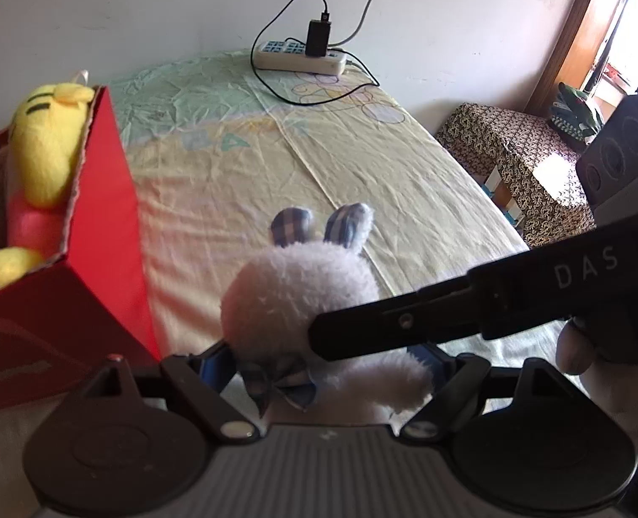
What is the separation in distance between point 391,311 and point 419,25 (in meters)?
0.841

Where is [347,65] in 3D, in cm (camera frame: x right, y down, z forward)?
(5.1, -37.3, 52.2)

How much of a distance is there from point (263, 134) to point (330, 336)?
0.319 meters

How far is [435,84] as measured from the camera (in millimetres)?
794

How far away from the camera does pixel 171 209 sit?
27.8 centimetres

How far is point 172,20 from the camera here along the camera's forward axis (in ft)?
1.396

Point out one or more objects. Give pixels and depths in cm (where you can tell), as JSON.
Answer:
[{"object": "yellow plush toy", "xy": [47, 150]}, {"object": "power strip", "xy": [300, 60], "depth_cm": 47.0}, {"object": "bed sheet", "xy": [245, 184], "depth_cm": 30.7}, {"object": "red box", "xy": [106, 251], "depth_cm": 14.7}, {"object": "white plush bunny", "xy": [300, 293], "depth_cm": 11.7}]

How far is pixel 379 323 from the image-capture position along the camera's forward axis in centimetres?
10.1

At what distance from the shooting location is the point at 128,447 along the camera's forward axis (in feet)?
0.151

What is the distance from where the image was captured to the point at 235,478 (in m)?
0.046

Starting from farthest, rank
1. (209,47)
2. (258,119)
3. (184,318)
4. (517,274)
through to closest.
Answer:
(209,47) > (258,119) > (184,318) > (517,274)

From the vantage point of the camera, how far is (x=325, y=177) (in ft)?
1.071

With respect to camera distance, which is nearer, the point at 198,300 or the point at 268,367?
the point at 268,367

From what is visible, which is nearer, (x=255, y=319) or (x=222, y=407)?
(x=222, y=407)

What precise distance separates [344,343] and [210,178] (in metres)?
0.261

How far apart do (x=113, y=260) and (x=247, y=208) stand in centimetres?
15.0

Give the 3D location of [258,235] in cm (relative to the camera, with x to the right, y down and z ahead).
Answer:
(-5.3, -2.0, 27.1)

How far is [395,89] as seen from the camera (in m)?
0.775
